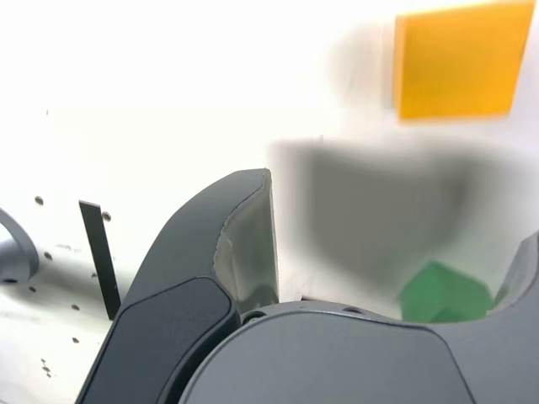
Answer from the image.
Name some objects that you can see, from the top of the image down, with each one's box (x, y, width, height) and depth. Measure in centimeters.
- orange block: [394, 1, 141, 119], 12.2 cm
- black strip: [79, 201, 41, 119], 27.0 cm
- gray metal cylinder: [0, 209, 39, 74], 30.4 cm
- green block: [400, 263, 93, 60], 19.3 cm

